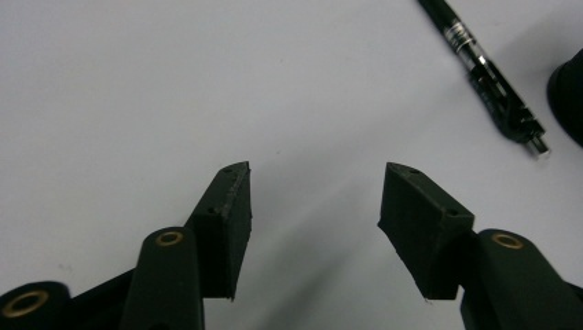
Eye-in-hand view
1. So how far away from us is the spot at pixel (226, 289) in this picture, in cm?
7.4cm
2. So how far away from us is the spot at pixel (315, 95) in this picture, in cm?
16.9cm
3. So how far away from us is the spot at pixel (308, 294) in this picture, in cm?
12.4cm
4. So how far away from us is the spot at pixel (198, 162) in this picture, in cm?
15.0cm
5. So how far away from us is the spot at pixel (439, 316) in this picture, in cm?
12.1cm
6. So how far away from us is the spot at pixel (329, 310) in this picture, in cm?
12.1cm
